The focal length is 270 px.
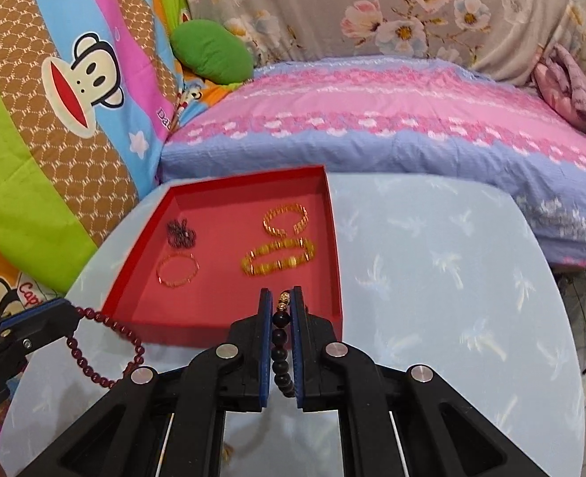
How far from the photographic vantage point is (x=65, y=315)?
4.25 inches

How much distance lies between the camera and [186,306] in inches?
11.28

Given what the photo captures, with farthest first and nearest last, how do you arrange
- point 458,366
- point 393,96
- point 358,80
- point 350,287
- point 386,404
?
point 358,80
point 393,96
point 350,287
point 458,366
point 386,404

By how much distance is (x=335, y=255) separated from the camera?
24.9 centimetres

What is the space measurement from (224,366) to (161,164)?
59.0 cm

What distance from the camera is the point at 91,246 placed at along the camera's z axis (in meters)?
0.381

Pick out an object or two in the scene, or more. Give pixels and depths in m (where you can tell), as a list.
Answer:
- thin gold bangle (177, 271)
- tray (215, 305): 0.283 m
- yellow bead bracelet (278, 258)
- black bead bracelet (283, 349)
- gold chain bracelet (286, 219)

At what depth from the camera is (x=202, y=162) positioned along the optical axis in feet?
1.744

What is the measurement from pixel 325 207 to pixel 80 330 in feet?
1.233

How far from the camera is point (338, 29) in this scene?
0.877 m

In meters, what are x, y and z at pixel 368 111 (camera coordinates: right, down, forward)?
(0.169, -0.276, 0.545)

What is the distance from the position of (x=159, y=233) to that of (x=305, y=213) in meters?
0.207

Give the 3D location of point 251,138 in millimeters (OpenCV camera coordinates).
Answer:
(-81, -193, 506)

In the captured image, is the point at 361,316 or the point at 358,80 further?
the point at 358,80

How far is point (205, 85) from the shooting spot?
0.779 metres

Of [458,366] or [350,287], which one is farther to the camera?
[350,287]

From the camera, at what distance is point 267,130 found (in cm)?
52.3

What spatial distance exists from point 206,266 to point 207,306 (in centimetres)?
6.0
